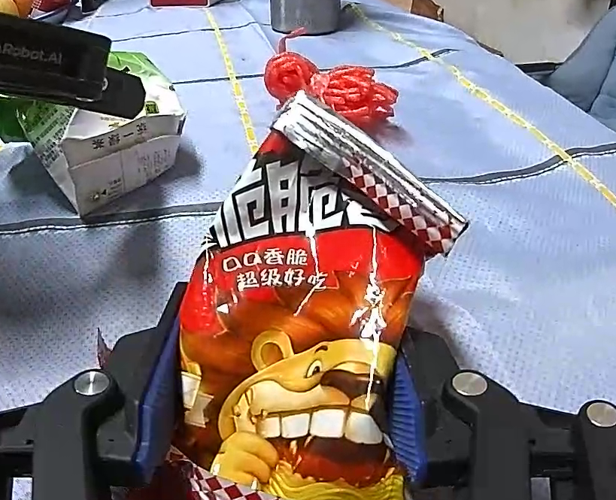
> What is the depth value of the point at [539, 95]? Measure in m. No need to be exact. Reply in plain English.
About 0.28 meters.
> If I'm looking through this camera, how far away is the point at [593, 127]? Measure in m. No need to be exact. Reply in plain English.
Roughly 0.24 meters.
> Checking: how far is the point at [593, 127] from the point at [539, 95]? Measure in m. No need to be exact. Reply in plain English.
Around 0.05 meters.
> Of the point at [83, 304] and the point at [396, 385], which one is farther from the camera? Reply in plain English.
The point at [83, 304] is the farther one.
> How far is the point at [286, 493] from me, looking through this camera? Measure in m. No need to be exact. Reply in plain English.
About 0.08 meters.
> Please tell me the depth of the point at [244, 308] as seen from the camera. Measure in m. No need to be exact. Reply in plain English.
Approximately 0.10 meters.
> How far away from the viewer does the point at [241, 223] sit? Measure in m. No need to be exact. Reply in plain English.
Its depth is about 0.11 meters.
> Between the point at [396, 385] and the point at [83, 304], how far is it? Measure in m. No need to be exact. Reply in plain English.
0.11 meters or so.
